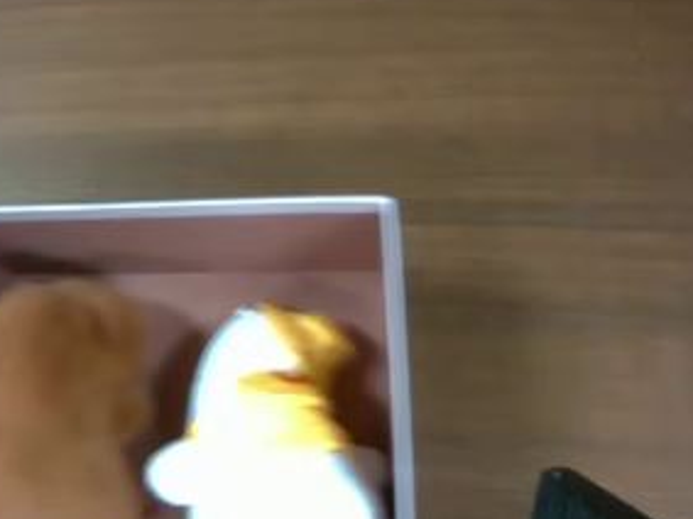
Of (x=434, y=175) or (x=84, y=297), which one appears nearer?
(x=84, y=297)

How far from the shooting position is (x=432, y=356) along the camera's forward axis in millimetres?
377

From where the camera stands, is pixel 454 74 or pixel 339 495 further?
pixel 454 74

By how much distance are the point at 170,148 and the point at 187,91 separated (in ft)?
0.11

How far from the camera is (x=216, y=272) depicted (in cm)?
38.5

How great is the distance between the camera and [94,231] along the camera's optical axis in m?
0.33

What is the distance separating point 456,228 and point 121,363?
0.17m

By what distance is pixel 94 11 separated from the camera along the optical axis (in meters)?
0.44

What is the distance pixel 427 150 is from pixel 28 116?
218 millimetres

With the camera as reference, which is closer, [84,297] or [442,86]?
[84,297]

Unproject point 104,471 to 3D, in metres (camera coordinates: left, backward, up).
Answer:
(0.095, -0.306, -0.083)

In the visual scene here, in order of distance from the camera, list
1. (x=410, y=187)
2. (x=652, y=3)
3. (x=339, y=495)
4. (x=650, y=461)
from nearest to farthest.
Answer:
1. (x=339, y=495)
2. (x=650, y=461)
3. (x=410, y=187)
4. (x=652, y=3)

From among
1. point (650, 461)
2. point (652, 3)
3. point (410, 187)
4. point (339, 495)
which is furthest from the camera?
point (652, 3)

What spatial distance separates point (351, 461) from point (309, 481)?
0.66 inches

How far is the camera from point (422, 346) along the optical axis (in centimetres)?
37.8

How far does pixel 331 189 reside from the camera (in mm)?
402

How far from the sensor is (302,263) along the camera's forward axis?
1.217 feet

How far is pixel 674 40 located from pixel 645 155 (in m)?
0.07

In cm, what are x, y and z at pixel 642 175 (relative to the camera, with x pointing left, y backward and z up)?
(-14.0, -40.2, 4.1)

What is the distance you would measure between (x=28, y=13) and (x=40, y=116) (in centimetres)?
7.2

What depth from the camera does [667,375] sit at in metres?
0.37

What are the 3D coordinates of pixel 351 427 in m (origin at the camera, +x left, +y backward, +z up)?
(-0.001, -0.358, -0.073)

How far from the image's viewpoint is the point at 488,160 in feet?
1.33
